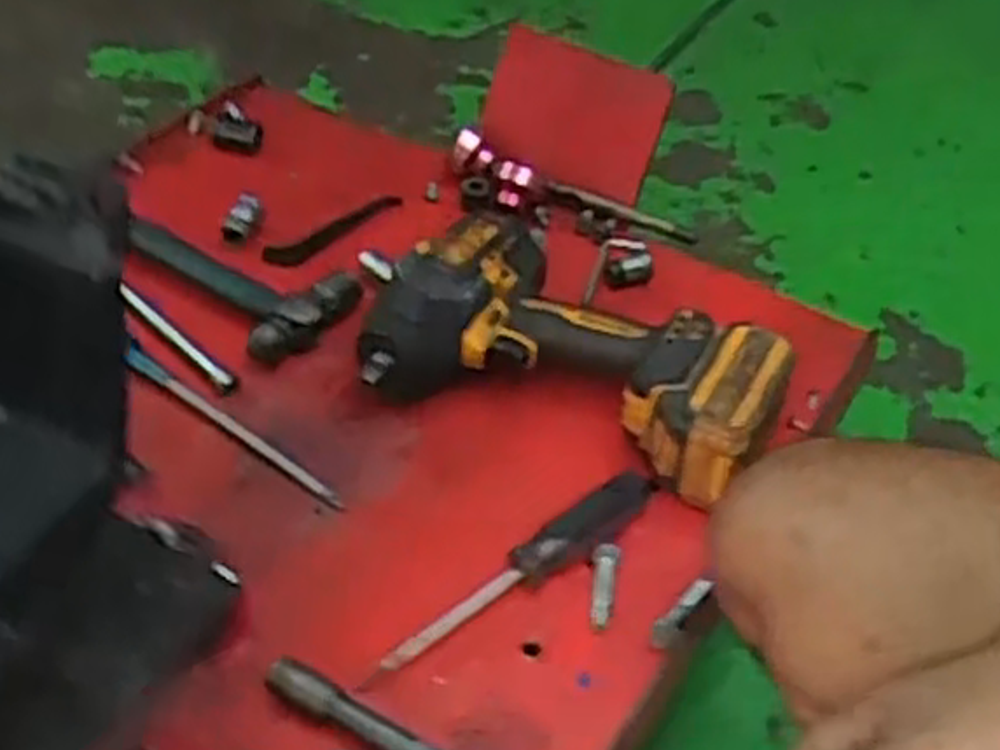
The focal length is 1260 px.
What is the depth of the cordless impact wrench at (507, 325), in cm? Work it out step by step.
Edge pixels: (378, 288), (776, 427)
True size parallel to the image plane ≈ 28.2 cm
Apparent size = sqrt((776 - 378)^2 + (427 - 288)^2) = 422 px
Distance from the camera = focal length * true size / apparent size = 1260 * 28.2 / 422 = 84.2 cm
